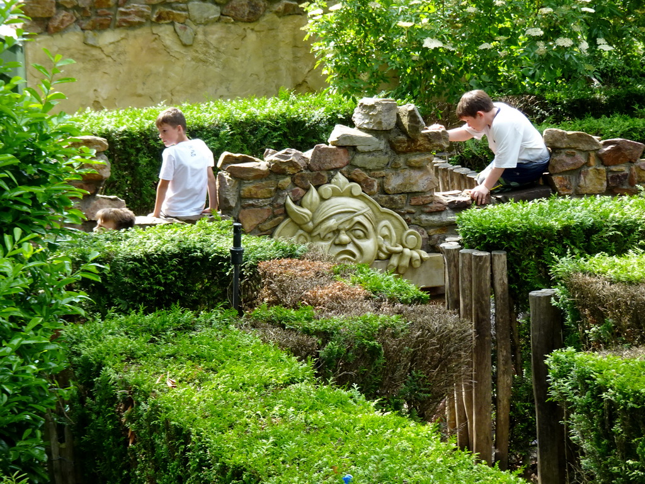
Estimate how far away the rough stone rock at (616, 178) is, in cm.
1335.9
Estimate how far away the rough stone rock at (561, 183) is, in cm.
1321.1
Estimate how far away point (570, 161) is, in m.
13.10
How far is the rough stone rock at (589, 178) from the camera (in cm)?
1325.0
